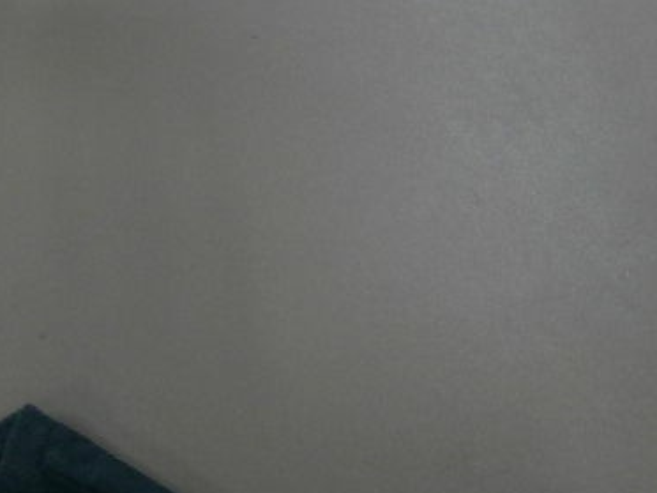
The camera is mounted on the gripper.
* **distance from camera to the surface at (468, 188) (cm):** 36.0
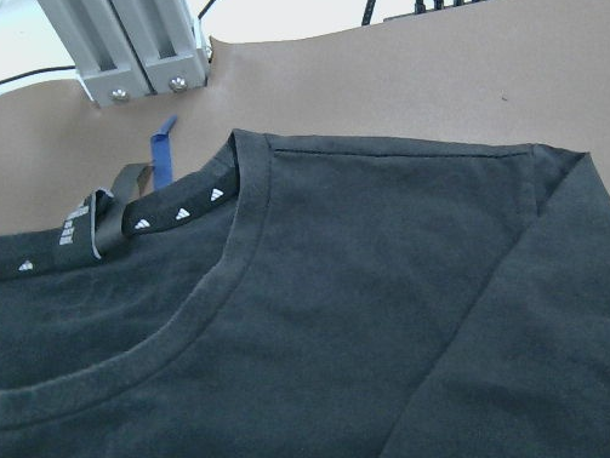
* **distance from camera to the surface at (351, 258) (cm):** 25.4
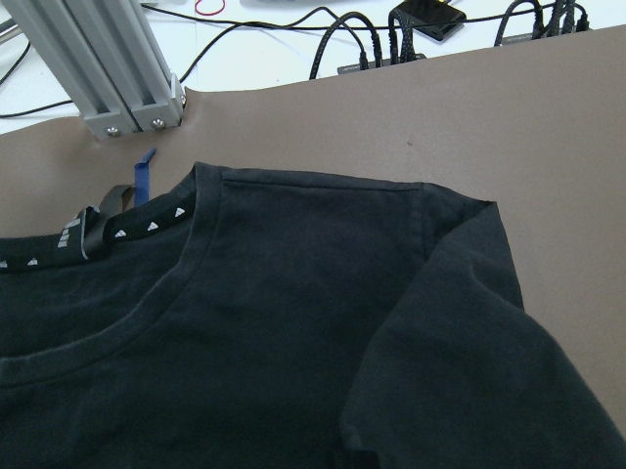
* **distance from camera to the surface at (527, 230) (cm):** 26.8
